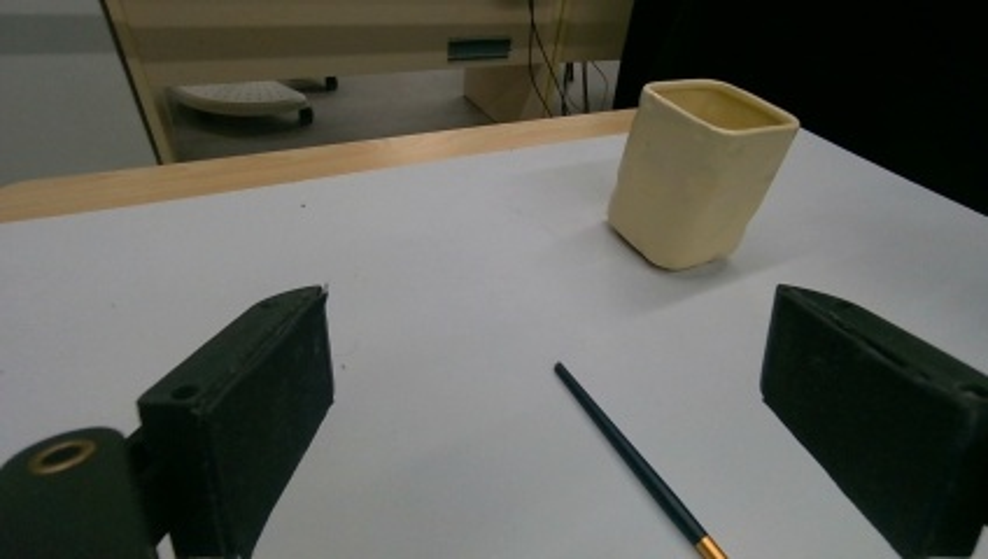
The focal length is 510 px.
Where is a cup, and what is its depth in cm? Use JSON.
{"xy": [700, 173], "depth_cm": 30.6}
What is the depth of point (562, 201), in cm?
42.4
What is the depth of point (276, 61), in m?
1.302
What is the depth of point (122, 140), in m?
1.192
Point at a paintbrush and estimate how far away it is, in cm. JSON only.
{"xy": [634, 460], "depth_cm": 23.8}
